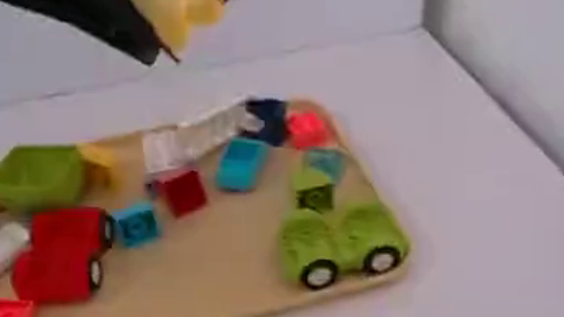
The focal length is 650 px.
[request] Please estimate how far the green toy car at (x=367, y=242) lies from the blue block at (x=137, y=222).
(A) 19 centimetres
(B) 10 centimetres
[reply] (A)
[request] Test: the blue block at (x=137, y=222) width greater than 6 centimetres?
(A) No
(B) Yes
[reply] (A)
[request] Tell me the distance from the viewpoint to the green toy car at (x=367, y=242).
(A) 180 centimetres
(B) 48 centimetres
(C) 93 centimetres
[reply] (B)
